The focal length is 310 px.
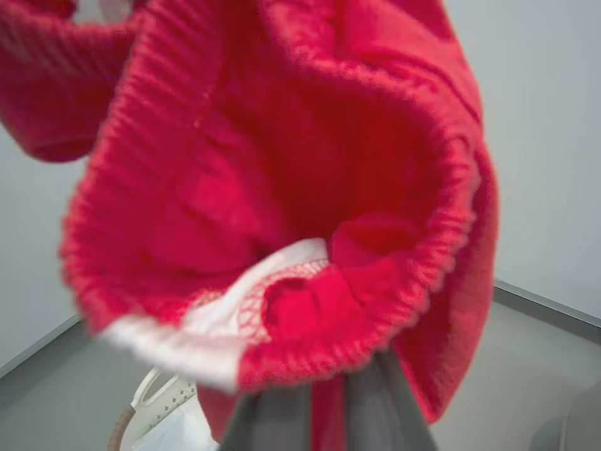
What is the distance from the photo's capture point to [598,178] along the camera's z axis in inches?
16.33

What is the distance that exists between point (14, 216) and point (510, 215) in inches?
29.98

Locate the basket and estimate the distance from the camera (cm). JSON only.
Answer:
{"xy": [156, 401], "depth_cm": 39.4}

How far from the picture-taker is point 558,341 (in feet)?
1.87

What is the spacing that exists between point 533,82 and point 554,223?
0.23 m

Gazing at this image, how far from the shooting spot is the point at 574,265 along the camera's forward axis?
0.49 m

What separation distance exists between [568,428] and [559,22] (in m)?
0.51

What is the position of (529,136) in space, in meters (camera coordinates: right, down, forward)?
(0.344, -0.134, 0.437)

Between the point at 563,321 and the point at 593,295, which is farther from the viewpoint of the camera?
the point at 563,321

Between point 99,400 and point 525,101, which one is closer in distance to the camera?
point 525,101

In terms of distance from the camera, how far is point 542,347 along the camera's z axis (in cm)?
56.0

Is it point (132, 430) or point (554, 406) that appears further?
point (554, 406)

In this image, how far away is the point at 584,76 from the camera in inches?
14.46

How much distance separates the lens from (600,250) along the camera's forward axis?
1.508 ft

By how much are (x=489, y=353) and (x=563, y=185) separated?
0.33 metres

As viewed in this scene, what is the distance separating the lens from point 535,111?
41.8 cm

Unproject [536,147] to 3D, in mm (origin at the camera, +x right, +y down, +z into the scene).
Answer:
(357, -118, 440)

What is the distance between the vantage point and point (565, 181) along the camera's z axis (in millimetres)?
441
